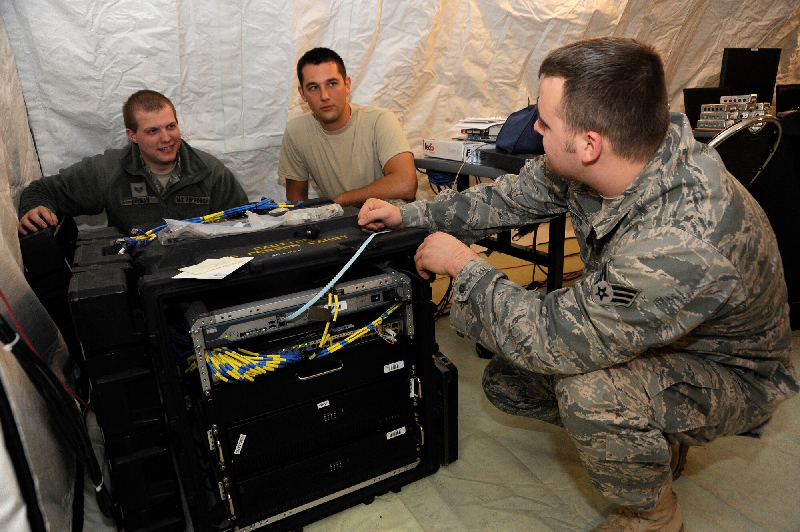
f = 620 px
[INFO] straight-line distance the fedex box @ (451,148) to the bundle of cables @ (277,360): 1.32 m.
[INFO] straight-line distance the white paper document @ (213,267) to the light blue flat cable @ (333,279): 0.25 m.
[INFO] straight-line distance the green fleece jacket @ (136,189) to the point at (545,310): 1.62 m.
